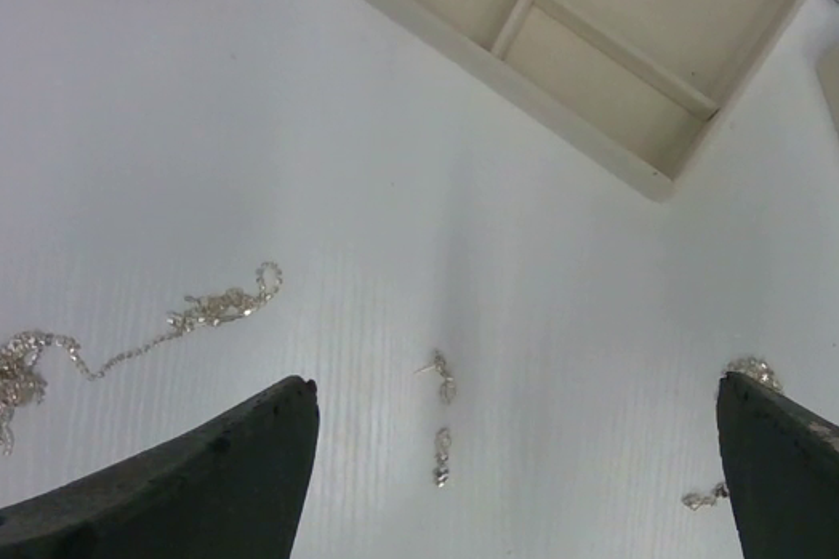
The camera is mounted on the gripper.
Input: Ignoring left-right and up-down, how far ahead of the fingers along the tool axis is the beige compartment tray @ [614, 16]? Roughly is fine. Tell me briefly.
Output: Something like 24 cm.
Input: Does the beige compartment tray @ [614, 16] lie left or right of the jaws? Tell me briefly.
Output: Right, that's it.
